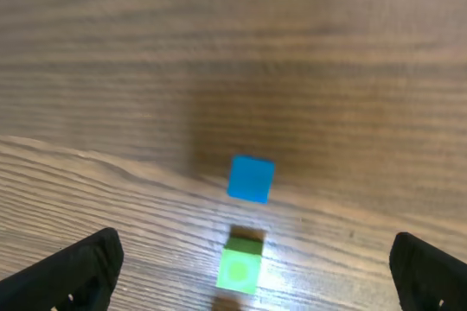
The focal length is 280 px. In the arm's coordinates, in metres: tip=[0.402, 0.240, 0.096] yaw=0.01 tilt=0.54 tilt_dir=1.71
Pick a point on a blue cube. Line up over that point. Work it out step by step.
Blue cube: at (251, 180)
Where the gripper would land: (266, 206)
Gap right in the picture ≈ -0.010 m
Gap up in the picture ≈ 0.020 m
Picture right, in the arm's axes = (cos(yaw), sin(yaw)) = (cos(0.01), sin(0.01)) = (1.000, 0.010)
Picture up, in the arm's axes = (-sin(yaw), cos(yaw)) = (-0.010, 1.000)
Move = gap right · picture right + gap up · picture up = -0.010 · (1.000, 0.010) + 0.020 · (-0.010, 1.000) = (-0.010, 0.020) m
New position = tip + move = (0.402, 0.240) + (-0.010, 0.020) = (0.392, 0.260) m
Length of the move = √((-0.010)² + 0.020²) = 0.022 m
Lined up before the move (within 0.02 m)? 0.022 ≥ 0.02, so no
